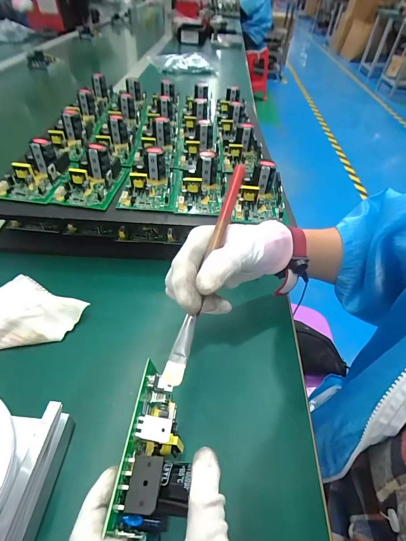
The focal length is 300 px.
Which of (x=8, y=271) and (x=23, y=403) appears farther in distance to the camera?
(x=8, y=271)

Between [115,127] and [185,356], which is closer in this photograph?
[185,356]

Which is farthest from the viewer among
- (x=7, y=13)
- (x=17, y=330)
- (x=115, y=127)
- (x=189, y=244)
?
(x=7, y=13)

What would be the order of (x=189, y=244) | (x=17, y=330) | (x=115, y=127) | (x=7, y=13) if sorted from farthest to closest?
1. (x=7, y=13)
2. (x=115, y=127)
3. (x=17, y=330)
4. (x=189, y=244)

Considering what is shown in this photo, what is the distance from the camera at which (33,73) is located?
1100 millimetres

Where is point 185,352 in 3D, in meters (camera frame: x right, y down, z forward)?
(-0.013, 0.062, 0.222)

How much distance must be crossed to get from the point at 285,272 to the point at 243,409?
0.468 feet

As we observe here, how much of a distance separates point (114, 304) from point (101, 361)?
0.08m

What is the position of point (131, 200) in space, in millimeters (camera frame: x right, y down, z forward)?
(-94, -91, 393)

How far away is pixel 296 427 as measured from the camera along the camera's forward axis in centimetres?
27.0

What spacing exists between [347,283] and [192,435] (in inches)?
9.16

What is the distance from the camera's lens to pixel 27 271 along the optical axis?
38.1 centimetres

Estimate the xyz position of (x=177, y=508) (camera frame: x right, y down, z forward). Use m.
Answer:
(-0.016, 0.151, 0.184)

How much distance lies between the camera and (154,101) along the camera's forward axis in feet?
2.10

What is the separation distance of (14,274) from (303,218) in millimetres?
2195

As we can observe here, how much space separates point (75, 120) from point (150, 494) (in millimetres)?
513

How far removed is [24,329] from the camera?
309 mm

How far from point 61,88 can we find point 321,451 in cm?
147.5

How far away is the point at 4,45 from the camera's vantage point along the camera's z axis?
4.496ft

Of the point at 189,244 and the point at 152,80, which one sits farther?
the point at 152,80

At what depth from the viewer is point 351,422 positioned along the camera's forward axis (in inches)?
9.87

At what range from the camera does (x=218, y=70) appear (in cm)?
116.3

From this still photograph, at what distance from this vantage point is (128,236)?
42.8 centimetres
